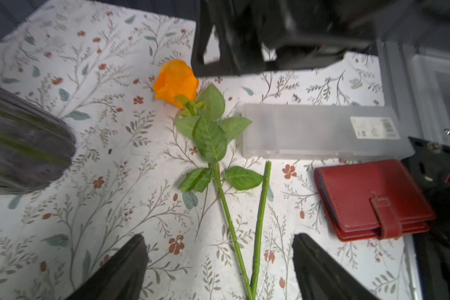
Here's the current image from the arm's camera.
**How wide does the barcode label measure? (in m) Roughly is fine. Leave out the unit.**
0.03

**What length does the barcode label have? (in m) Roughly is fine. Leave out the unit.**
0.05

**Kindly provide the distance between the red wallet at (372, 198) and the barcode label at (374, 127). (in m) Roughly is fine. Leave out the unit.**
0.09

